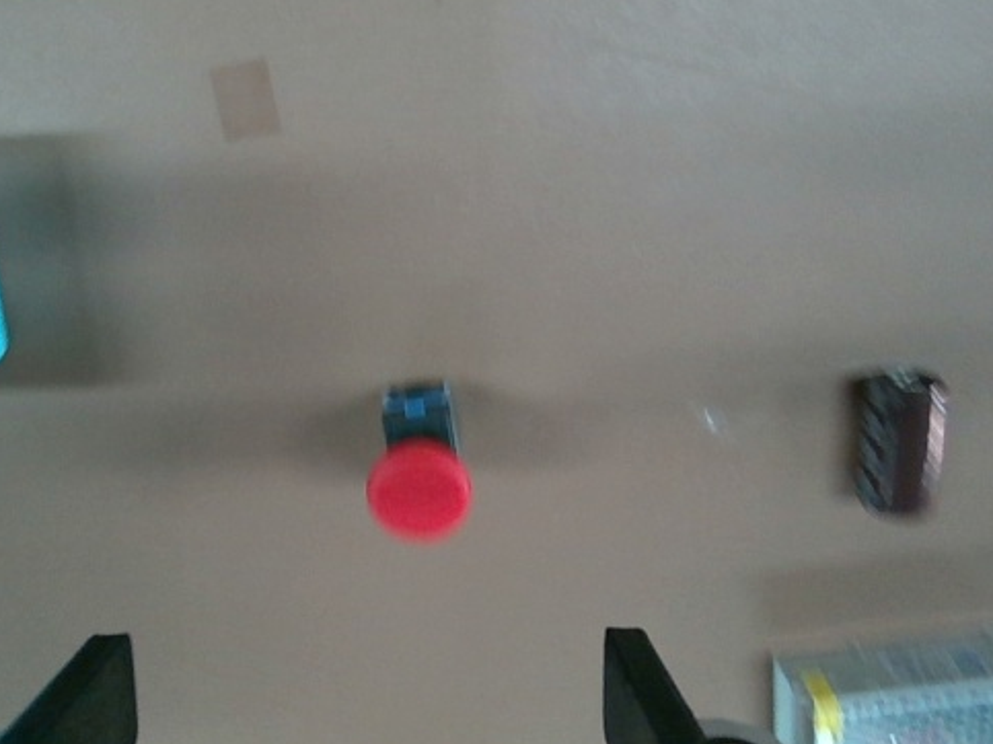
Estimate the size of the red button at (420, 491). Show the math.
True span ≈ 3.8 cm
Edges: (384, 455), (457, 528)
Span in the image = sqrt((457 - 384)^2 + (528 - 455)^2) = 103 px
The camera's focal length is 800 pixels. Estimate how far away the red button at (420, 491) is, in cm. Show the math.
Distance = focal length * true span / span in the image = 800 * 3.8 / 103 = 29.5 cm
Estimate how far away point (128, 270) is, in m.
0.341
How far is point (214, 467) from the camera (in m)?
0.368
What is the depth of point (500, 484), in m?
0.370
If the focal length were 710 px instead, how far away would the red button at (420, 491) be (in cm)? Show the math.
Distance = focal length * true span / span in the image = 710 * 3.8 / 103 = 26.2 cm
